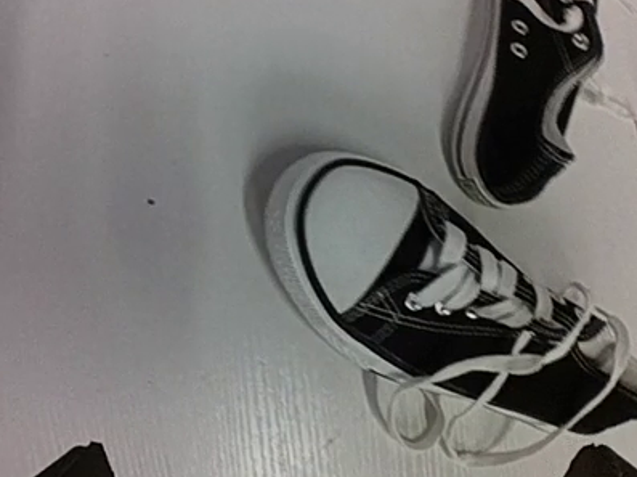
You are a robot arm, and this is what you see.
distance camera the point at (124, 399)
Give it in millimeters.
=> 242
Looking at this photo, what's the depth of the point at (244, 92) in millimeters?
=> 272
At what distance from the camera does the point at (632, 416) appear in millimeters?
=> 278
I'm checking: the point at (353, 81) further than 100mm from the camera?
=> yes
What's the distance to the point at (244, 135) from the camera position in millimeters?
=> 271
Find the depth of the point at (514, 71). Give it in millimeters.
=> 288
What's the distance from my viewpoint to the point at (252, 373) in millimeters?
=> 263
